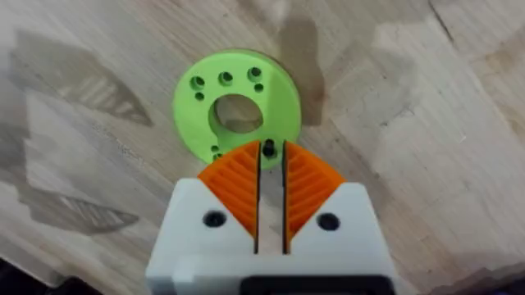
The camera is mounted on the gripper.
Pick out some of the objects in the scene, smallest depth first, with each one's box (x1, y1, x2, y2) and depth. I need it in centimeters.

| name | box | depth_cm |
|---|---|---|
| black screw | [317, 213, 340, 231] | 11.2 |
| black screw | [203, 211, 226, 228] | 11.3 |
| green plastic ring | [172, 49, 301, 169] | 19.4 |

